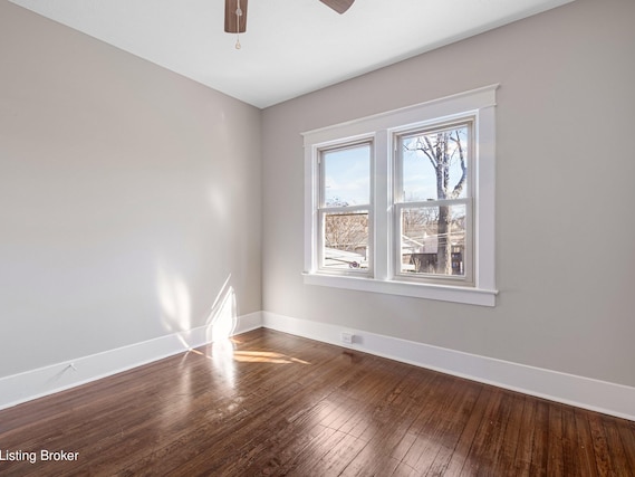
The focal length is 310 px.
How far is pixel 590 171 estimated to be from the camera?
88.2 inches

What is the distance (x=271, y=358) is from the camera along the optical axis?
10.2 ft

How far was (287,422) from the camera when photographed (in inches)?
81.2

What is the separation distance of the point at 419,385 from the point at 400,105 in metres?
2.52

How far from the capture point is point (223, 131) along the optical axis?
3693 millimetres

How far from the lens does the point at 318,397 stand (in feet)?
7.83

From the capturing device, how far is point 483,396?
241 cm

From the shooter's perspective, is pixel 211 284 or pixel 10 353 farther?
pixel 211 284

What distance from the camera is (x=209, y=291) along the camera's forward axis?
140 inches

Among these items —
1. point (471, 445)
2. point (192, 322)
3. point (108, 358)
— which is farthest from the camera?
point (192, 322)

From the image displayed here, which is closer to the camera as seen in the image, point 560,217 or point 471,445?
point 471,445

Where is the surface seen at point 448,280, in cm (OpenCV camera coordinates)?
(118, 38, 287)

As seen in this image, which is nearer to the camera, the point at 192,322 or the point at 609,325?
the point at 609,325

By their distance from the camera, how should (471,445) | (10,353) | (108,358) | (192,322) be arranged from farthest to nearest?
(192,322) > (108,358) > (10,353) > (471,445)

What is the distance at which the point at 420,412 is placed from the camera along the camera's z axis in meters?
2.19

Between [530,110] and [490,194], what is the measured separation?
0.68 metres

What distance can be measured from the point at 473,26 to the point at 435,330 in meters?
2.54

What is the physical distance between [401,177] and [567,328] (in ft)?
5.94

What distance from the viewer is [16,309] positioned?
2.25 meters

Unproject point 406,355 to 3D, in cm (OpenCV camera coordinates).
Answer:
(84, 111, 300)

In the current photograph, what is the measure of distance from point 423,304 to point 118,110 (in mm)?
3270

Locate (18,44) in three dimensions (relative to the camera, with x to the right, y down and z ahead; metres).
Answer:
(-2.18, -1.41, 2.24)

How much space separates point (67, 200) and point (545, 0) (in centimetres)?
389
